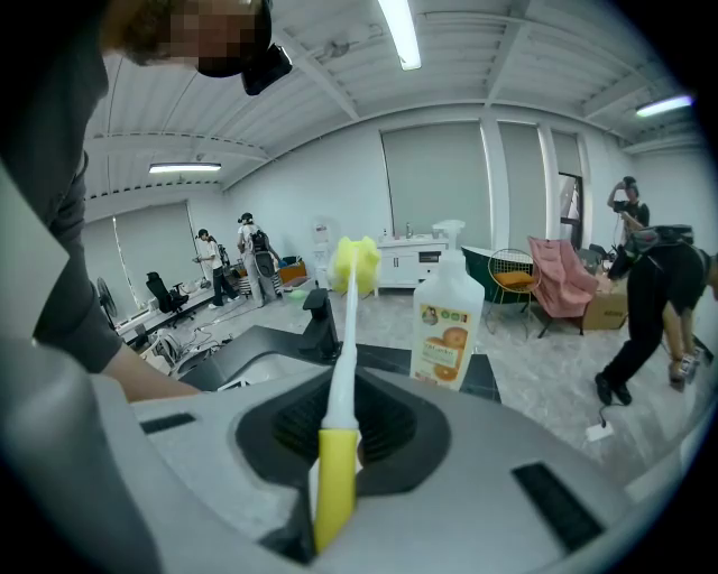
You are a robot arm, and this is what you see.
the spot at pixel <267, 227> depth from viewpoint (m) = 3.463
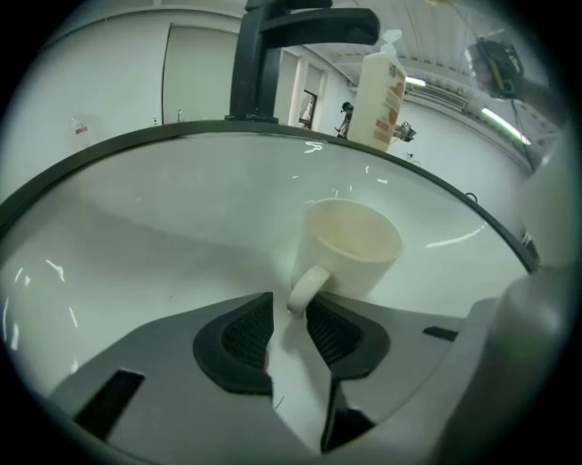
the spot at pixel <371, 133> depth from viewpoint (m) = 0.226
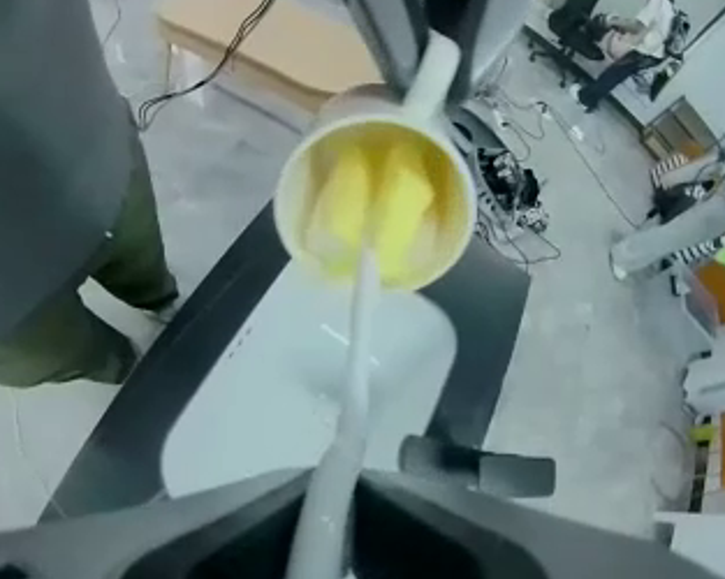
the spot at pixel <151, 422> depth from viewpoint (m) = 0.374
